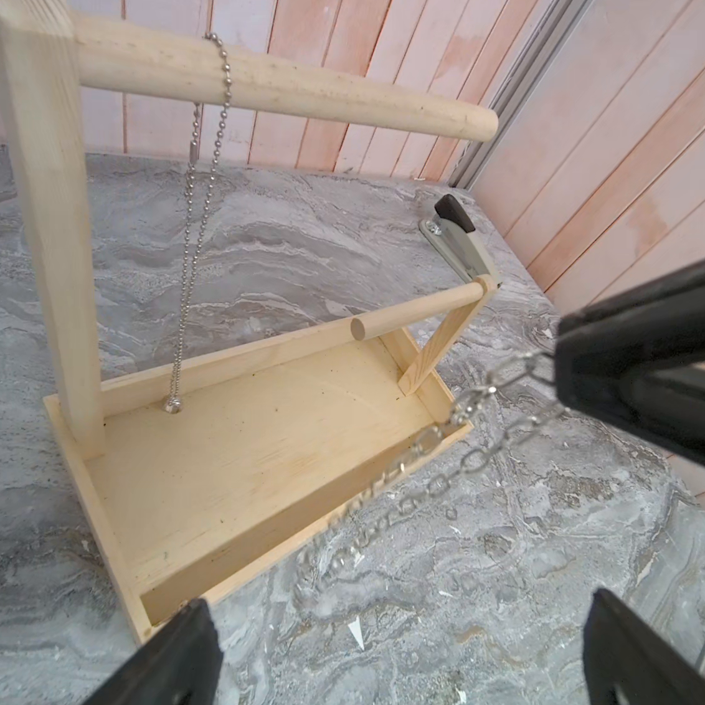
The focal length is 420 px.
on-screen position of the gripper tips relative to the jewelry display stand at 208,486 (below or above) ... below
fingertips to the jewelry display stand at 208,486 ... 0.25 metres
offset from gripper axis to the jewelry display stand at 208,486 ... 0.14 metres left and 0.12 metres down
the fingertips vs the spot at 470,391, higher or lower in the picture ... lower
